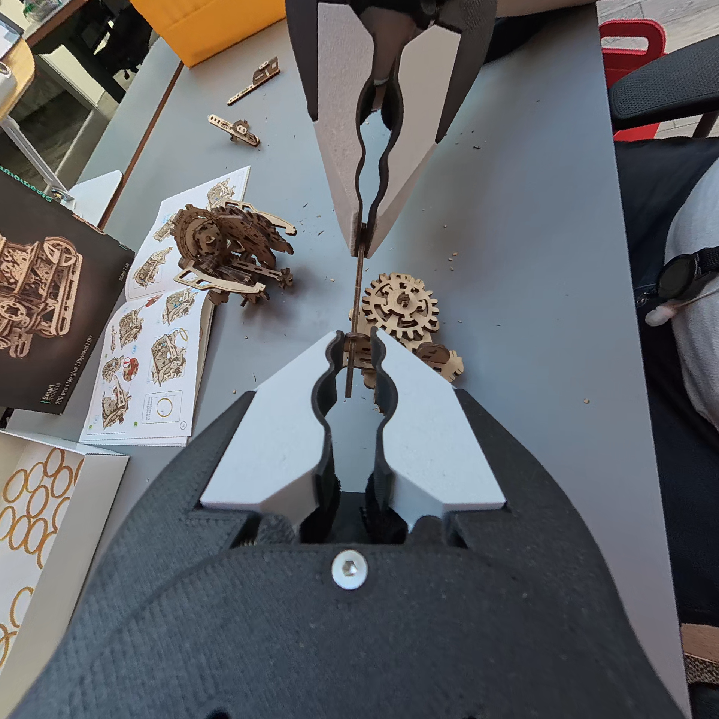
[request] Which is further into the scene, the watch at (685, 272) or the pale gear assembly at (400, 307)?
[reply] The watch.
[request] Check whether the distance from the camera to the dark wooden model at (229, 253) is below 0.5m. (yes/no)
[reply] Yes.
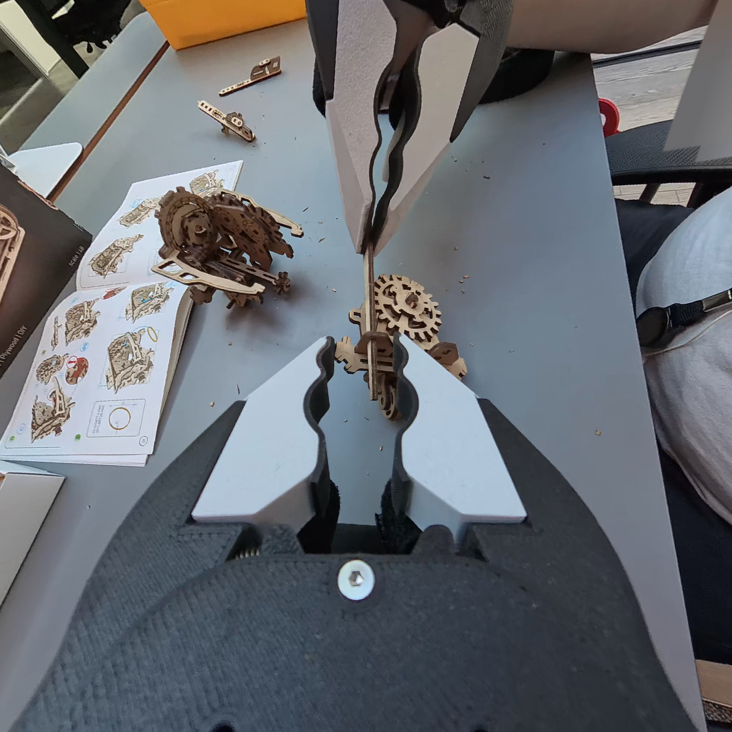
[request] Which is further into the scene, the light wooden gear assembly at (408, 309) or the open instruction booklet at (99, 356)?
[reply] The open instruction booklet.
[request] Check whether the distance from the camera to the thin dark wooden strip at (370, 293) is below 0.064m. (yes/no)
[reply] No.
